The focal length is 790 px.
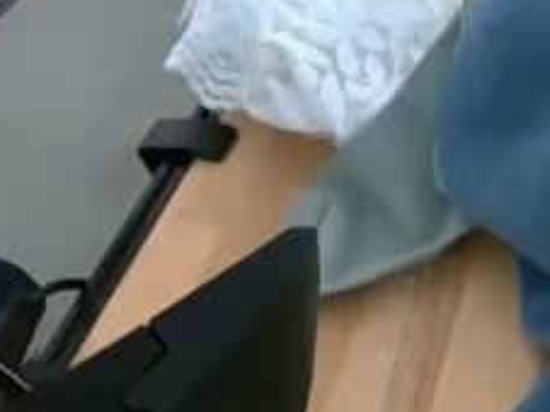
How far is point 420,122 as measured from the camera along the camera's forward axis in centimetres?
37.7

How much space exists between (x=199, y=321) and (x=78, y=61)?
2133 millimetres

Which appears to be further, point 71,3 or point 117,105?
point 71,3

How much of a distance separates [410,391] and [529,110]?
13.4 centimetres

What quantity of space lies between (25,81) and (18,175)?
359 mm

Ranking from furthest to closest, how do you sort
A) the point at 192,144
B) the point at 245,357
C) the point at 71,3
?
the point at 71,3 > the point at 192,144 > the point at 245,357

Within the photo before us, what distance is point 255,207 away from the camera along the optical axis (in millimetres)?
448

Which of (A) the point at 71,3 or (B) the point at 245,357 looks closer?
(B) the point at 245,357

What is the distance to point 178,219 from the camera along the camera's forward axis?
0.461 metres

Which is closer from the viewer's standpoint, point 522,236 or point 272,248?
point 272,248

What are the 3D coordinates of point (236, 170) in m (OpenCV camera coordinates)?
(-0.021, -0.021, 0.471)

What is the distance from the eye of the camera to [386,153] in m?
0.384

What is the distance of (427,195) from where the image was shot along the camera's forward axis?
15.01 inches

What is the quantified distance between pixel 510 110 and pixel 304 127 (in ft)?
0.387

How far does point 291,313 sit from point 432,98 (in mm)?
300

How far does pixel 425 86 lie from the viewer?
1.230 feet

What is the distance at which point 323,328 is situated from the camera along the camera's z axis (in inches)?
15.15

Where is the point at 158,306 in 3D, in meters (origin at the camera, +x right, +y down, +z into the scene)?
(-0.057, 0.050, 0.424)

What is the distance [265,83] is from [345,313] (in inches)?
4.93

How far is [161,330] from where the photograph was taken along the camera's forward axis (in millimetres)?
78

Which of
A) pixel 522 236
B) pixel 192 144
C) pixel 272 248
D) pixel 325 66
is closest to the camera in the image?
pixel 272 248

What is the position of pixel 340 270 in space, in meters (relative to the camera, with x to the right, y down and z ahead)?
(0.033, 0.031, 0.387)

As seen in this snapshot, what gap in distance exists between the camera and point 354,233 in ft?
1.293
